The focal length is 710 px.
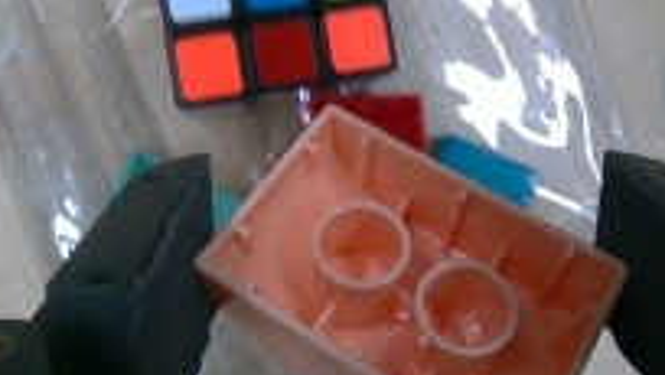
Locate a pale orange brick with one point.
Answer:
[415,291]

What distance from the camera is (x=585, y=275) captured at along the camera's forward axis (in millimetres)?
90

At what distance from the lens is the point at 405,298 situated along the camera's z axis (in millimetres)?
91

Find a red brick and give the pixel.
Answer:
(376, 112)

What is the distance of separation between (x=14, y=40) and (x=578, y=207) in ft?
0.631

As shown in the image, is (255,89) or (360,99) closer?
(255,89)

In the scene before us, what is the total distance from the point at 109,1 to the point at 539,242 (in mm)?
174

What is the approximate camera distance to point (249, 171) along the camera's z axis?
0.751ft

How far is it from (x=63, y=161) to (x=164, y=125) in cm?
3.2

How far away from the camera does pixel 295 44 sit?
0.172m

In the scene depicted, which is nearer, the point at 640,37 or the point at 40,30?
the point at 40,30

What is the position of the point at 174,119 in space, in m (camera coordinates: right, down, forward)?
(-0.050, -0.022, 0.224)

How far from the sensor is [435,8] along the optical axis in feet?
0.773

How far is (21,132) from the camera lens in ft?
0.714

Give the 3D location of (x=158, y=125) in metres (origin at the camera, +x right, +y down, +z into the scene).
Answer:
(-0.055, -0.020, 0.224)

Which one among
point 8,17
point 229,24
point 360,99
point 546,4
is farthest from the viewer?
point 546,4

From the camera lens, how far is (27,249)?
21.9 cm

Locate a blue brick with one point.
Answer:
(480,167)

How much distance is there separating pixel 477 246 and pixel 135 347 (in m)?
0.046

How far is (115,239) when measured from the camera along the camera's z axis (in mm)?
76
